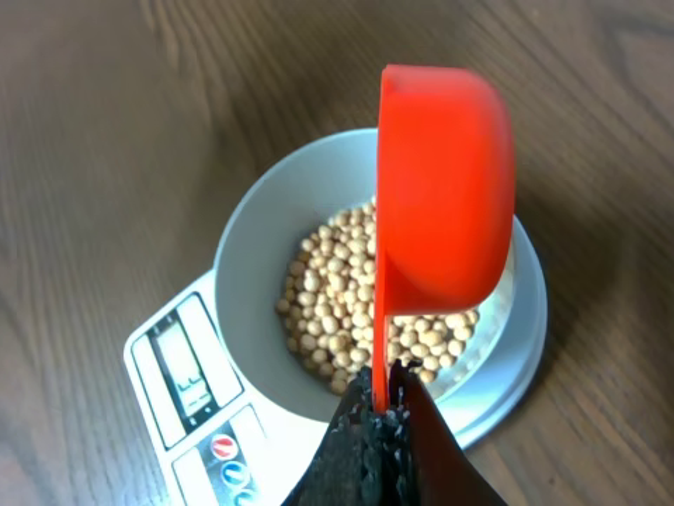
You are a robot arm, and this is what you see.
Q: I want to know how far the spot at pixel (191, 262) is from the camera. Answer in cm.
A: 30.3 centimetres
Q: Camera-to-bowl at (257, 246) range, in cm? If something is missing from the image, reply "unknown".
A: 20.8 centimetres
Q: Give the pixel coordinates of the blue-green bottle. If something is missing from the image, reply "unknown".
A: unknown
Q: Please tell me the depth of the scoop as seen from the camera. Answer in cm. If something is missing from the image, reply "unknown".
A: 9.2 centimetres
